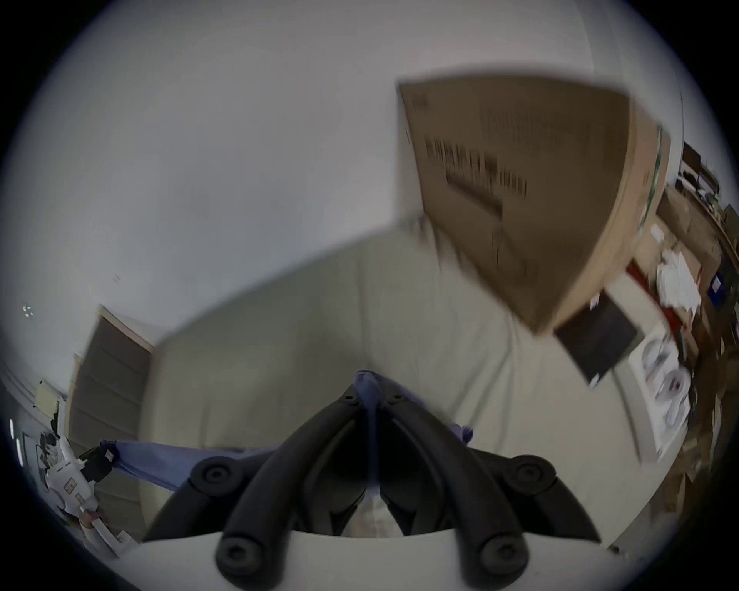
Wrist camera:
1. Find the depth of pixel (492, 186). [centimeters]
35.5 centimeters or so.
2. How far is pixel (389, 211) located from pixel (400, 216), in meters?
0.050 meters
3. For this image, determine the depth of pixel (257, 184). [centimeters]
Looks like 53.0 centimeters.
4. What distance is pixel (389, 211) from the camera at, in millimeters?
Pixel (389, 211) sits about 735 millimeters away.
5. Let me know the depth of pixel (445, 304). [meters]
It's 0.484 meters away.
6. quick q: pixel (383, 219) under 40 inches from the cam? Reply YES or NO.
YES
